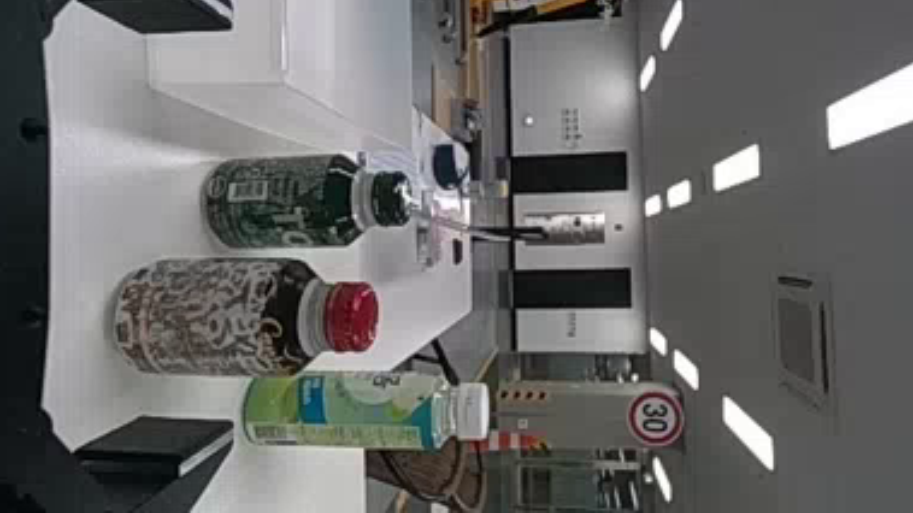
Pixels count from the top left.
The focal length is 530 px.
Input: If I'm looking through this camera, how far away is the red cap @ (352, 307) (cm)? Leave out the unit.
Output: 28
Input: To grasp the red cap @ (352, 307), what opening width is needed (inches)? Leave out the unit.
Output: 1
